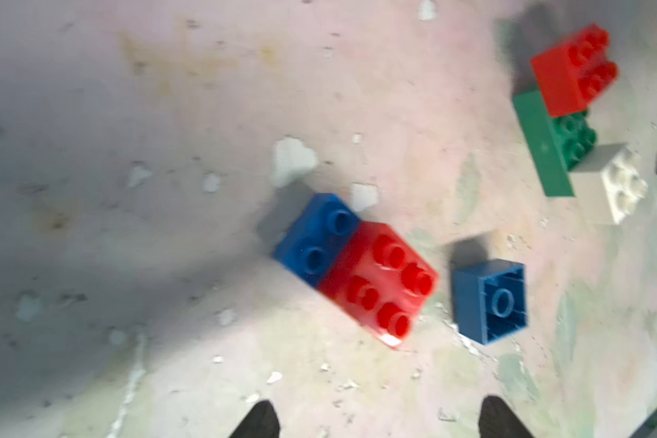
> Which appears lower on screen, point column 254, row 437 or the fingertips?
point column 254, row 437
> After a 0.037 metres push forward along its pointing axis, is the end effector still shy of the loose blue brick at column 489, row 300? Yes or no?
yes
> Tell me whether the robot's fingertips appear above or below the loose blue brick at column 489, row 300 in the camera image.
below
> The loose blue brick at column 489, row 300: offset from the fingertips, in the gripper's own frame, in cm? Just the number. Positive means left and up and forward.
[-5, -3, 7]
